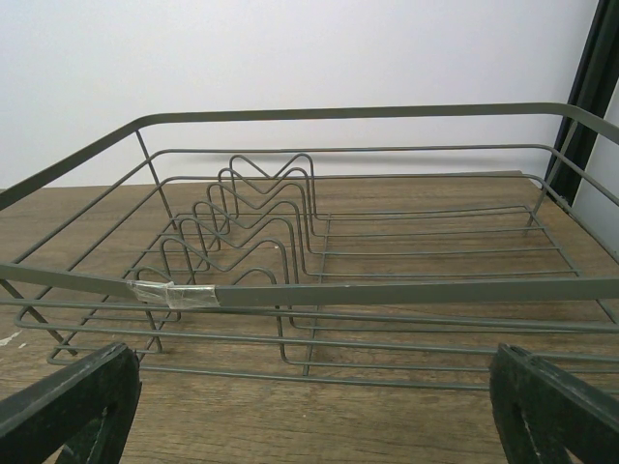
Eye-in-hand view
Q1. Depth to the point at x=256, y=37, please. Report lengths in inches. Round it. Tell me briefly.
A1. 17 inches.

Q2. In this picture, how far from the camera is the point at x=60, y=158? Report lengths in inches. Round it. Tell me briefly.
A2. Maybe 20 inches.

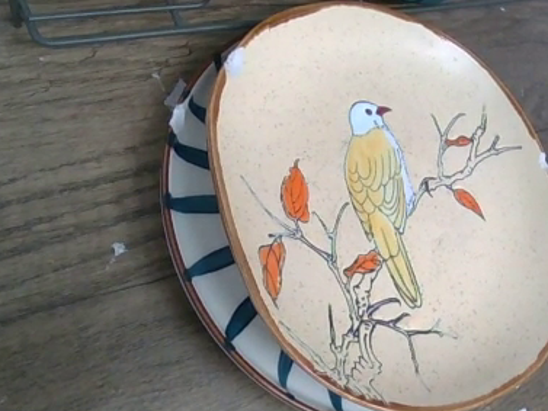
Q3. Depth to the point at x=499, y=394, please. Report lengths in inches. Round it. Tell me briefly.
A3. 9 inches.

Q4. In this picture, how far from the camera is the point at x=285, y=362? Report lengths in inches. Round it. Tell me briefly.
A4. Maybe 8 inches.

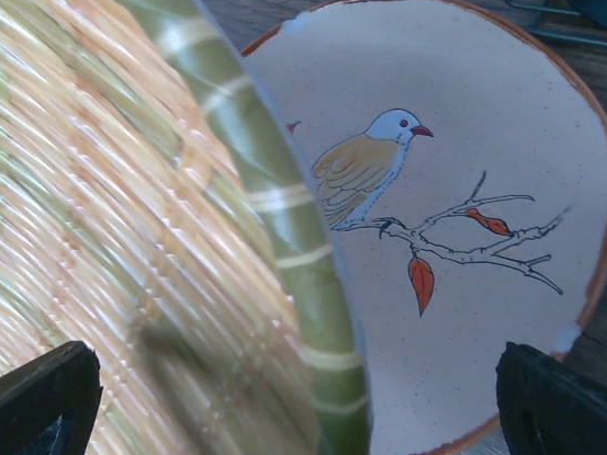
Q5. Depth to the point at x=593, y=291, please. Report lengths in inches. Round it. Tell me briefly.
A5. 5 inches.

Q6. In this picture, how far from the camera is the point at x=300, y=16? Report lengths in inches. Round it. Tell me briefly.
A6. Maybe 8 inches.

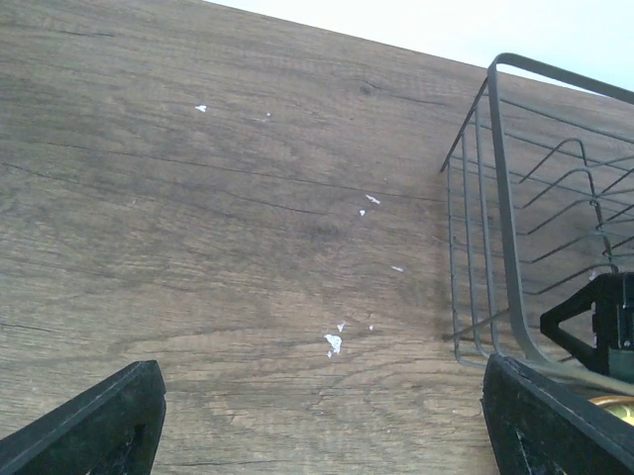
Q7. Depth to the point at x=101, y=405, please. Report lengths in inches. Round it. Tell me briefly.
A7. 3 inches.

Q8. In this picture, how far from the camera is the point at x=468, y=108? Report lengths in inches. Round it. Tell me briefly.
A8. Maybe 18 inches.

